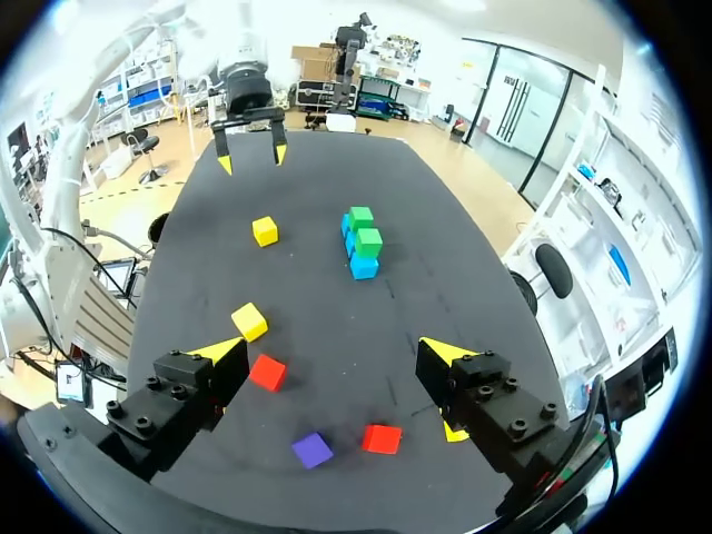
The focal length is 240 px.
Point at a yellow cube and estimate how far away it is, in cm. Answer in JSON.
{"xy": [265, 233], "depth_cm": 34.1}
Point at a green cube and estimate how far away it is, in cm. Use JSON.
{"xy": [369, 241], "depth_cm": 31.4}
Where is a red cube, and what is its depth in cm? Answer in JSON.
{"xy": [268, 373], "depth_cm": 21.1}
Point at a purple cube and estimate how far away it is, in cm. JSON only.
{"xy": [313, 451], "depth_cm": 16.5}
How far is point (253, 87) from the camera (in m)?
0.268
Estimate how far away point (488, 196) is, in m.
2.392
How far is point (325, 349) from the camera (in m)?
0.268
